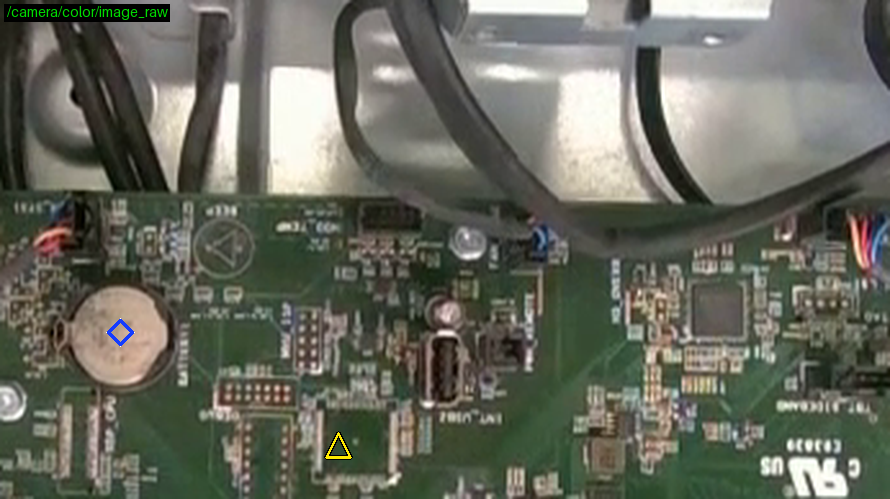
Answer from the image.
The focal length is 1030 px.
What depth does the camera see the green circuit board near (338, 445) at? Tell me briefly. Depth: 210 mm.
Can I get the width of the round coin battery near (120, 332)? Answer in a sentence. I'd put it at 21 mm.
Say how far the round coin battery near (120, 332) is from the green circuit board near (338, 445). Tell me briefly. Around 50 mm, point to point.
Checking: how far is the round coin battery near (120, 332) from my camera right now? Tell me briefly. Somewhere near 206 mm.
